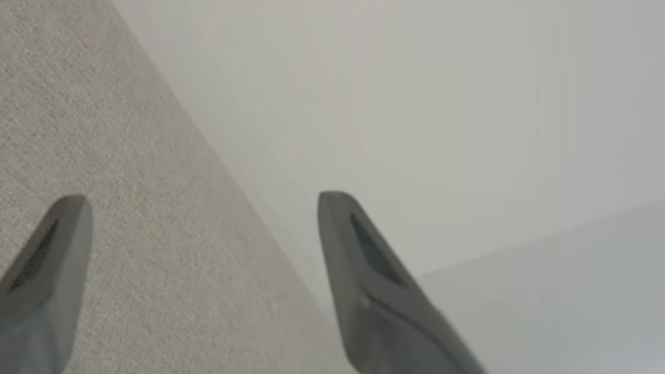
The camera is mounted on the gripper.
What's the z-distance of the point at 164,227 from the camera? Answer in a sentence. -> I'd estimate 297 mm.
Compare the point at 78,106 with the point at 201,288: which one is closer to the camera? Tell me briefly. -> The point at 78,106.
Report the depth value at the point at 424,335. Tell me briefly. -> Depth: 75 mm.
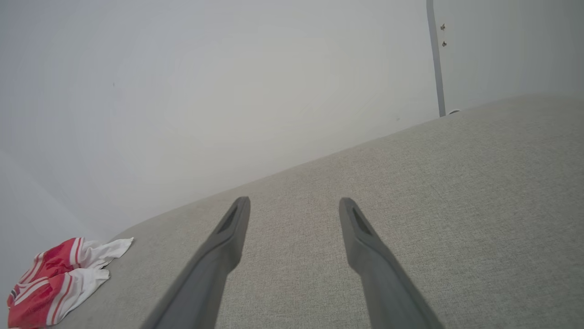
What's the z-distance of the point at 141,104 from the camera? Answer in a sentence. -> I'd estimate 599 mm.
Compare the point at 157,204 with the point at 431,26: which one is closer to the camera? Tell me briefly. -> The point at 431,26.
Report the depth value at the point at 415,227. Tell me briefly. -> Depth: 232 mm.
